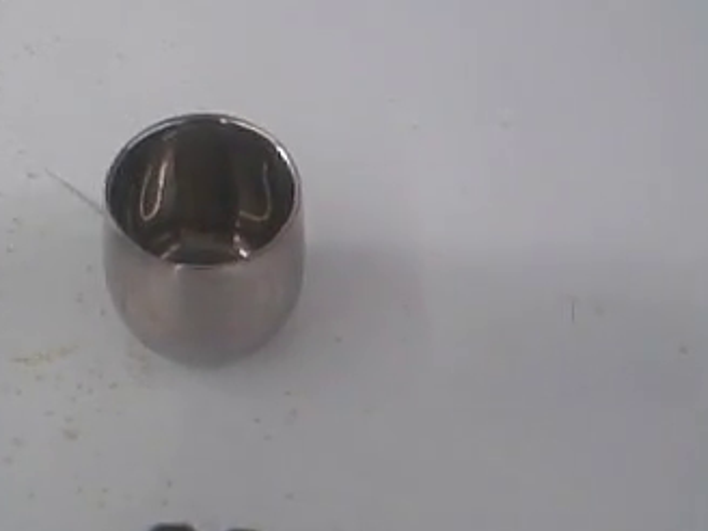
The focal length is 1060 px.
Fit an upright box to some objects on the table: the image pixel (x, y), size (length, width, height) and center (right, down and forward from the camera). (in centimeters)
stainless steel cup: [203, 238]; [6.8, 6.7, 7.7]; [-5.6, -0.3, 39.3] cm

